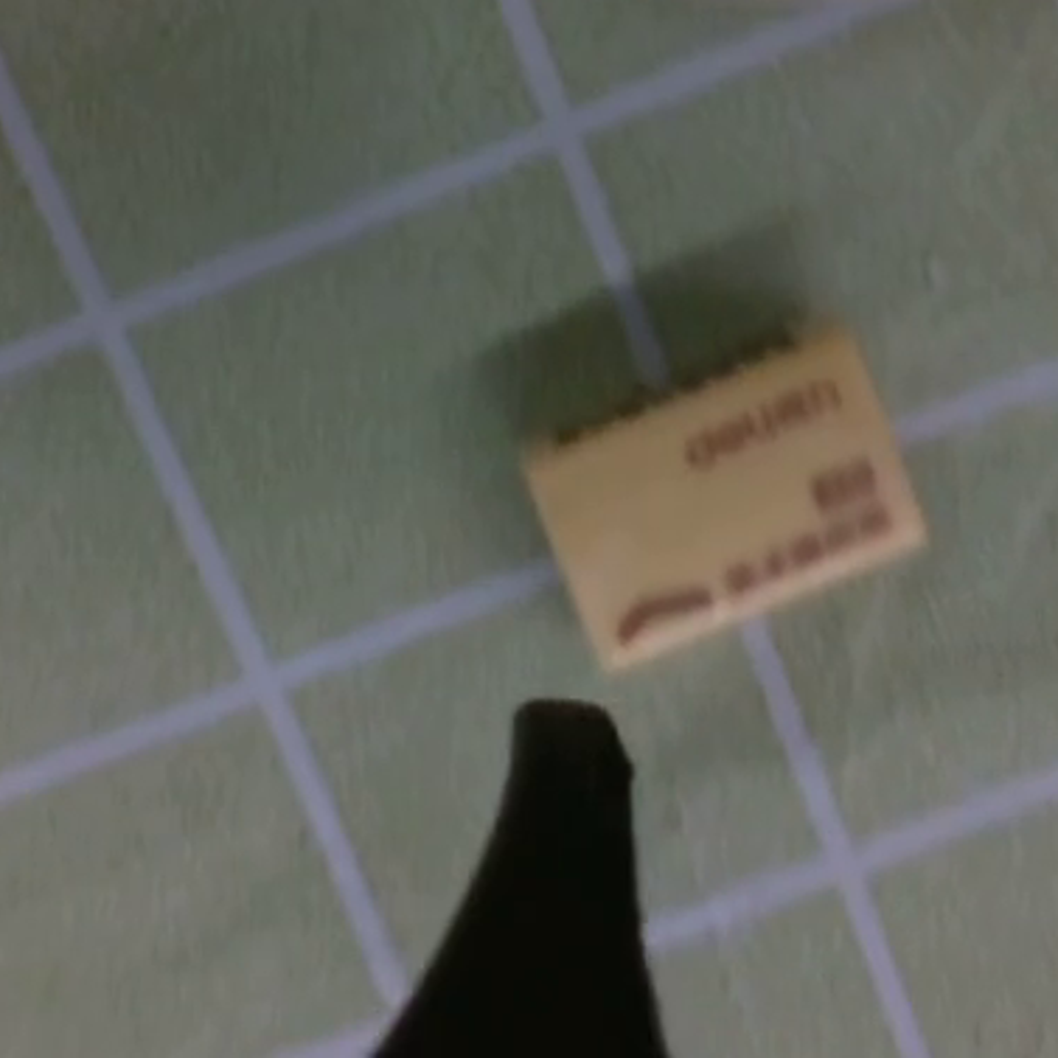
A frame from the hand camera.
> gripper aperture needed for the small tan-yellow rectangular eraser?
I'd put it at 23 mm.
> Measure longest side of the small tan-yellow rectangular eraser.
About 35 mm.
